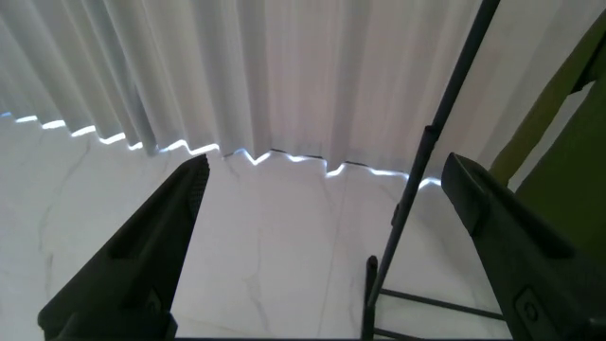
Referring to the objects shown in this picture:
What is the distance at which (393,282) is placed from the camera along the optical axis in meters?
1.119

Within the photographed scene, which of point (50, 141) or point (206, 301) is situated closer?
point (206, 301)

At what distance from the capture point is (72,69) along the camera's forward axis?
4.605 ft

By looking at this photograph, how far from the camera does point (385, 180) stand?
1.514 metres

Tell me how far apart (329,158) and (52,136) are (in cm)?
155.0

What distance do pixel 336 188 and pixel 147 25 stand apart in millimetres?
1065

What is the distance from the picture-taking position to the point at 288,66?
4.122 feet

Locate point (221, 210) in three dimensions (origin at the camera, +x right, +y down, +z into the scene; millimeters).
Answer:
(-351, 176, 1360)

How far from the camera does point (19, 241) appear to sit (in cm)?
120.8

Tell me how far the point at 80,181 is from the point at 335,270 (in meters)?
1.277

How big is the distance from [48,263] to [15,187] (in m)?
0.555

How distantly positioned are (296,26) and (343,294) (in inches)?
38.99

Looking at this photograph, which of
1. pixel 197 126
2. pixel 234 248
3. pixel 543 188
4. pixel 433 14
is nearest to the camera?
pixel 543 188

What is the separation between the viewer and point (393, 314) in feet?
3.415

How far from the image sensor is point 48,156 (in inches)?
62.35

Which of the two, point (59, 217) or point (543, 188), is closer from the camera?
point (543, 188)

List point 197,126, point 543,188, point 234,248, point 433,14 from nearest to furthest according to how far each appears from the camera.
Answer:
point 543,188 < point 433,14 < point 234,248 < point 197,126

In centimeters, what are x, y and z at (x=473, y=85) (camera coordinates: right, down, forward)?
(63.9, -31.4, 112.1)

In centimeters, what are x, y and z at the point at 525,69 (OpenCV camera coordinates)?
(77.2, -34.7, 103.9)

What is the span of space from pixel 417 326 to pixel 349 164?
803 mm

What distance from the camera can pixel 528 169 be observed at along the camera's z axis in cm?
71.9

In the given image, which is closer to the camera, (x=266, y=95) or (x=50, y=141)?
(x=266, y=95)

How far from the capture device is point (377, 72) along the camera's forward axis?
1.211 m
